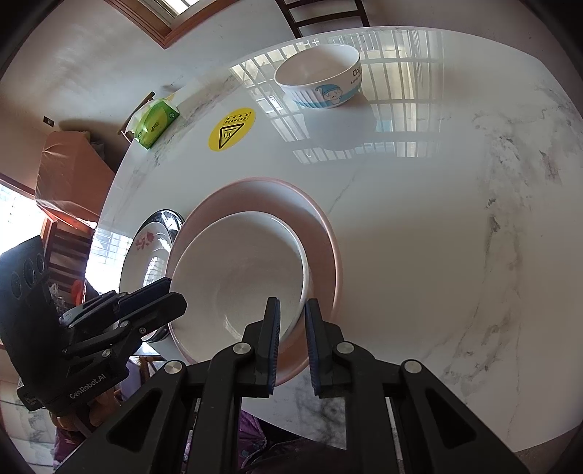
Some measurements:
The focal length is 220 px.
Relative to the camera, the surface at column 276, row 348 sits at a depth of 3 inches.
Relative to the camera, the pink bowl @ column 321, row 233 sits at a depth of 5 inches.
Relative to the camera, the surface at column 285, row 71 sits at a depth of 9 inches.
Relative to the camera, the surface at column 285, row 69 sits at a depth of 9 inches.
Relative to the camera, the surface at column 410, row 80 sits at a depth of 8 inches.
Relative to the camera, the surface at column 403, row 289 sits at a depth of 7 inches.
